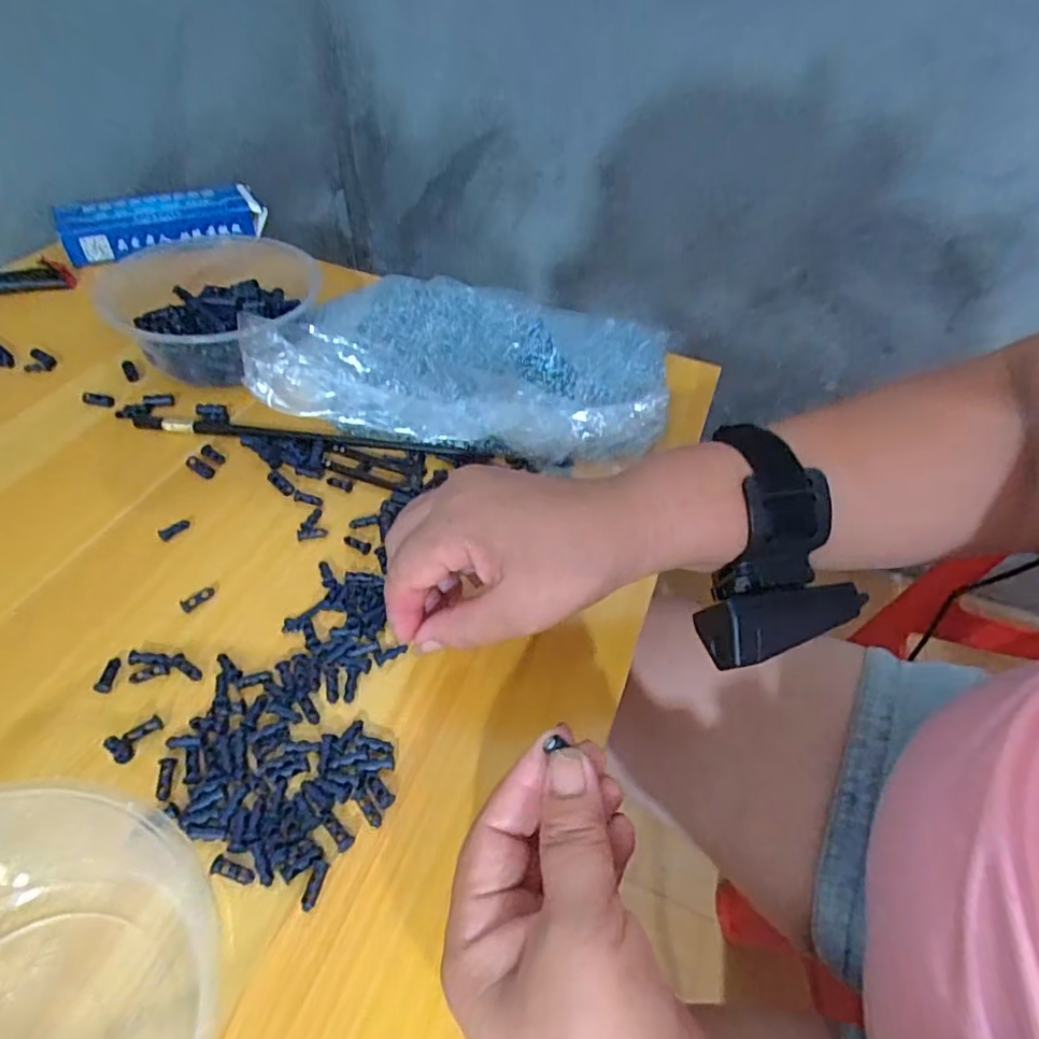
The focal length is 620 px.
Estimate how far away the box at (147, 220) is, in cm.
55.8
